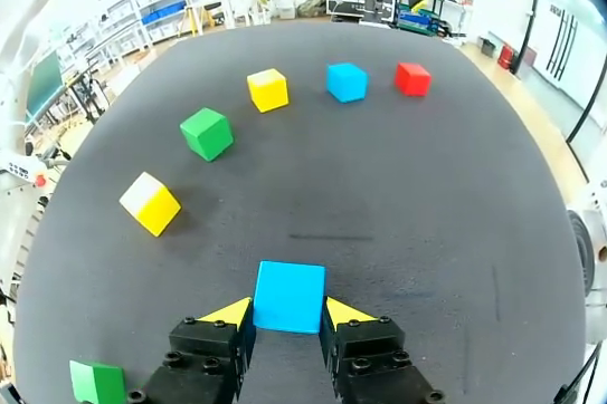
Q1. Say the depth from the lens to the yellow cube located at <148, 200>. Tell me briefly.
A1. About 13.5 centimetres from the camera.

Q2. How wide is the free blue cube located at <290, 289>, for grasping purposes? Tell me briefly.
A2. 2.9 centimetres wide.

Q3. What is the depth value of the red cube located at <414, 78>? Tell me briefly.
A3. Looks like 20.5 centimetres.

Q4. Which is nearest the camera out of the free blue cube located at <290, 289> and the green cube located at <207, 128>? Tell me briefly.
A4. The nearer one is the free blue cube.

